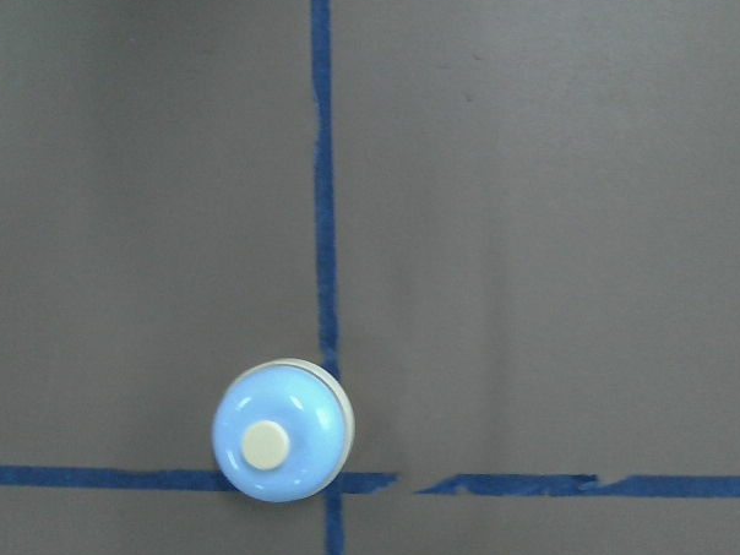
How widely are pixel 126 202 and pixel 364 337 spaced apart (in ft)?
0.461

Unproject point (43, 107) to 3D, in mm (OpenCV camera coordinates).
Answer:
(-172, -90, 299)

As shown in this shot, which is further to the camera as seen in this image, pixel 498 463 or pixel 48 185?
pixel 48 185

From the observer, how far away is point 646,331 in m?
0.265

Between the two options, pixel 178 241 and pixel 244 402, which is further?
pixel 178 241

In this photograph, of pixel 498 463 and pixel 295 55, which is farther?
pixel 295 55

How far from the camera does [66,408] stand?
0.287 meters

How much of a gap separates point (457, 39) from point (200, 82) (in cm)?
13.3

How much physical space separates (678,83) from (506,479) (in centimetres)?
20.7

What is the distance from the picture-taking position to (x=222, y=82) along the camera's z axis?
291 millimetres

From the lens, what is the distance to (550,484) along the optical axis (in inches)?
10.40

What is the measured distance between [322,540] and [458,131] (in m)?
0.209

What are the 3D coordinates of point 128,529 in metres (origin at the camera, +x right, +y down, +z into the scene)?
(-0.119, 0.124, 0.280)

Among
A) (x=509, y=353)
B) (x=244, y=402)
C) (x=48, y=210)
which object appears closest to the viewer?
(x=244, y=402)

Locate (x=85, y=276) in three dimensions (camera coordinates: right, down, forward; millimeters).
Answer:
(-146, -1, 291)

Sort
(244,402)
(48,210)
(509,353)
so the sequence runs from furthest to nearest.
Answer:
(48,210) > (509,353) > (244,402)

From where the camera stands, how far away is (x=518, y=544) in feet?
0.864

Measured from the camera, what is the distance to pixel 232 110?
290 millimetres

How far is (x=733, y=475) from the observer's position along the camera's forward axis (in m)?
0.257

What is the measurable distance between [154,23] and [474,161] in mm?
182

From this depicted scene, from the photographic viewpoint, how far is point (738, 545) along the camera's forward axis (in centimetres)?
25.5

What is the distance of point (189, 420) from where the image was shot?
281 millimetres

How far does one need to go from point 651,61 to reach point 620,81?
1.8 centimetres
